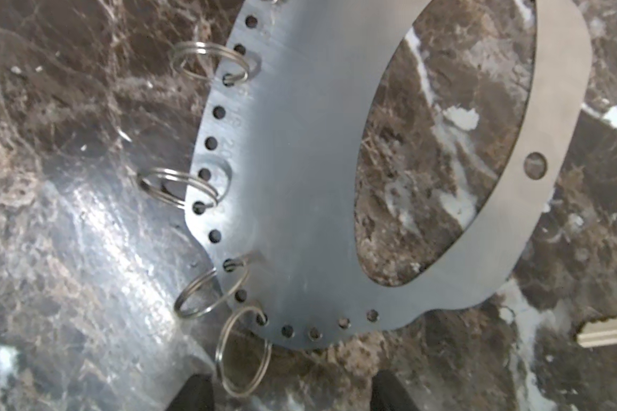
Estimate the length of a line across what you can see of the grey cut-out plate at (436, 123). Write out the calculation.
Real span ~ 11.3 cm
Edge pixels: (247, 53), (558, 169)
Apparent span = sqrt((558 - 247)**2 + (169 - 53)**2) = 332 px
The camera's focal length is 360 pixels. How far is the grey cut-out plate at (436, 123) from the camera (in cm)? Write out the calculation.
Depth = focal length * real span / apparent span = 360 * 11.3 / 332 = 12.3 cm
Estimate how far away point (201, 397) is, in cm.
8.9
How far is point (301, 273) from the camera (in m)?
0.115
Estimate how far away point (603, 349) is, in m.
0.127
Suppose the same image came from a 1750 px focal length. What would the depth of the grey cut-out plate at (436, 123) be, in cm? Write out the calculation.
Depth = focal length * real span / apparent span = 1750 * 11.3 / 332 = 59.6 cm
